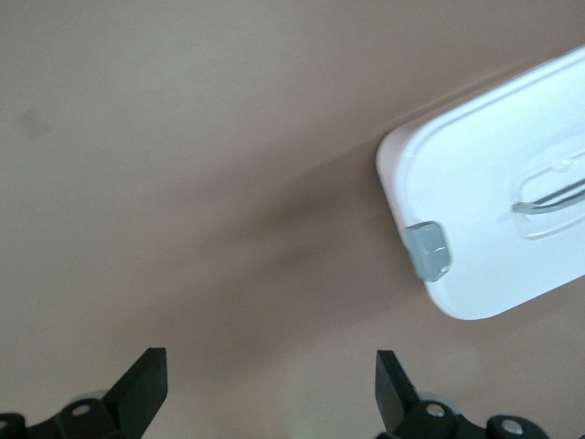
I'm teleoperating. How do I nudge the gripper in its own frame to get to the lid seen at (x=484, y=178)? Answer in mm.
It's 194 mm right, 90 mm up and 187 mm forward in the gripper's frame.

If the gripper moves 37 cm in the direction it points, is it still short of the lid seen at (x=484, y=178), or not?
no

